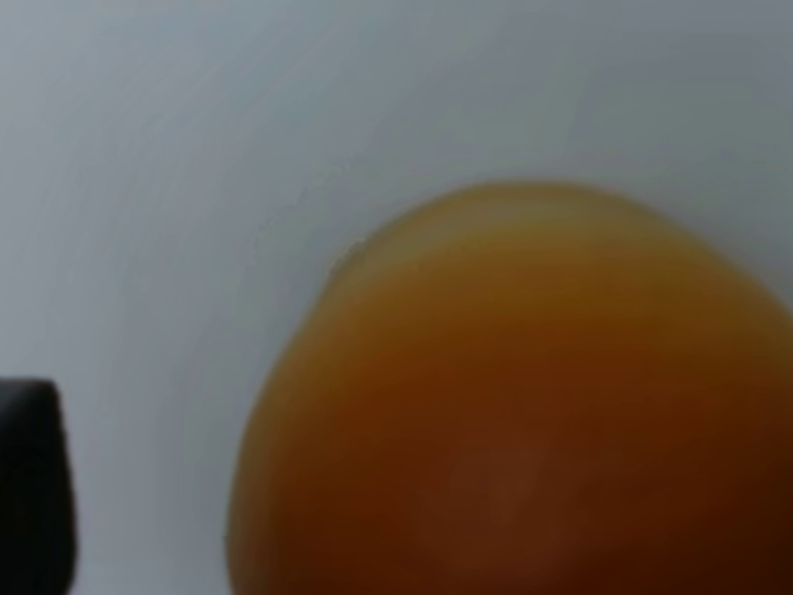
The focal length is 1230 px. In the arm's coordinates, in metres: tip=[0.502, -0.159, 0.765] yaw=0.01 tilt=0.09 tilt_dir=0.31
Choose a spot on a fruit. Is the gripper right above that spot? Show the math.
Fruit: at (542, 405)
Going straight down, the gripper lands at: (534, 434)
Offset right in the picture ~ 0.000 m
Offset up in the picture ~ 0.004 m
Picture right, in the arm's axes = (cos(yaw), sin(yaw)) = (cos(0.01), sin(0.01)) = (1.000, 0.010)
Picture up, in the arm's axes = (-sin(yaw), cos(yaw)) = (-0.010, 1.000)
Move = offset right * picture right + offset up * picture up = 0.000 * (1.000, 0.010) + 0.004 * (-0.010, 1.000) = (0.000, 0.004) m
Target = tip + move = (0.502, -0.159) + (0.000, 0.004) = (0.502, -0.155) m
Length of the move = sqrt(0.000**2 + 0.004**2) = 0.004 m
Lined up (within 0.02 m)? 0.004 < 0.02, so yes
